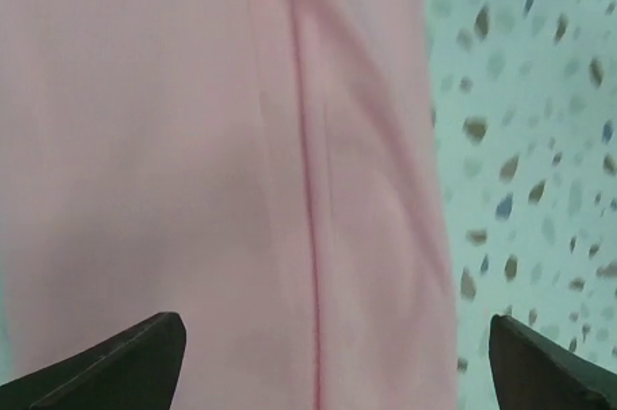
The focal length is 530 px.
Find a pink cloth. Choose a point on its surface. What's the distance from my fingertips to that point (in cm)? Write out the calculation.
Where the fingertips would meet: pixel (334, 324), depth ≈ 14.8 cm
Pink cloth: pixel (200, 95), depth ≈ 25.1 cm
Forward = object depth − fingertip depth = 25.1 − 14.8 = 10.3 cm
Right of the fingertips ≈ -7.0 cm
Down from the fingertips ≈ -9.3 cm
Straight-line distance = √(forward² + right² + down²) = √(10.3² + (-7.0)² + (-9.3)²) = 15.5 cm
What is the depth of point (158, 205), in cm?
24.4
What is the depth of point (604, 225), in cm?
40.6
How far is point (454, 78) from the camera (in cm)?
32.7
